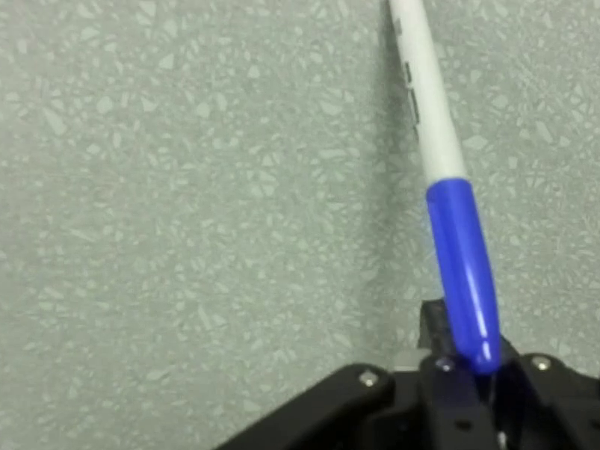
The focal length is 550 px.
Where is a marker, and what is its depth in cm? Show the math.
Location: (459, 247)
Edge pixels: (426, 189), (467, 181)
Span in pixels = √((467 − 426)² + (189 − 181)²) = 42 px
True span ≈ 1.1 cm
Distance = focal length × true span ÷ span in pixels = 550 × 1.1 ÷ 42 = 14.4 cm
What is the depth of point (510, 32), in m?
0.200
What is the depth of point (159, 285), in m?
0.229
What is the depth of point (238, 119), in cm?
20.8
